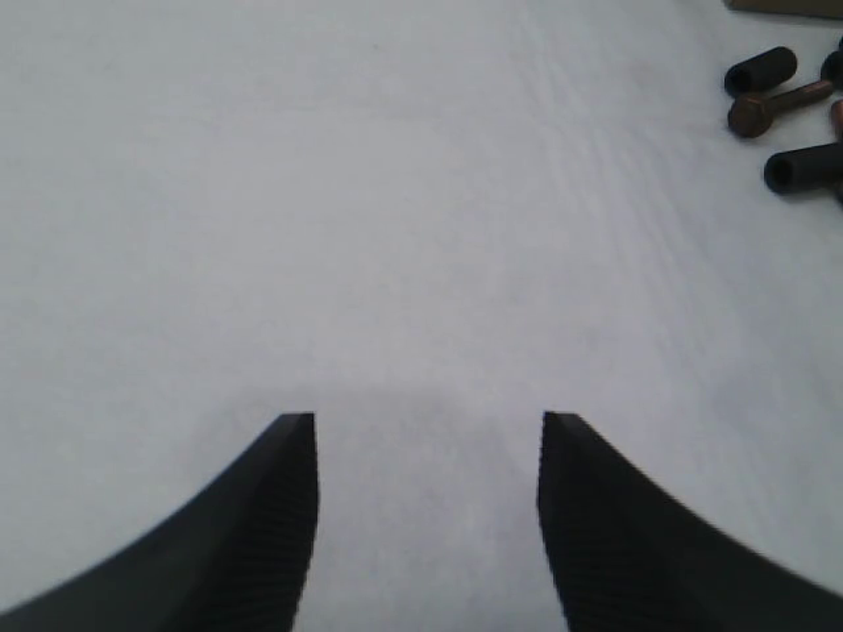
The sleeve at (760, 69): how wide?
=> Approx. 1.7 centimeters.
How long does the sleeve at (760, 69) measure from end to end?
=> Approx. 3.8 centimeters.
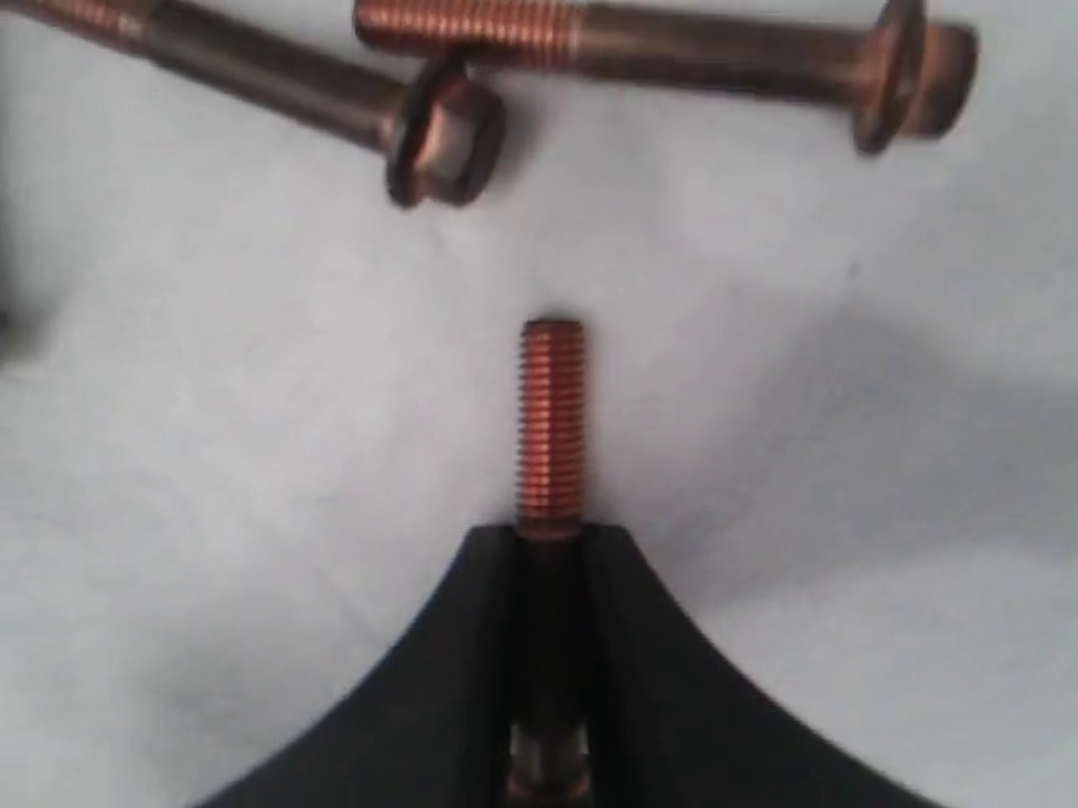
How long does the copper bolt at (551, 423) measure from end to end?
=> Approx. 2.8 centimeters.
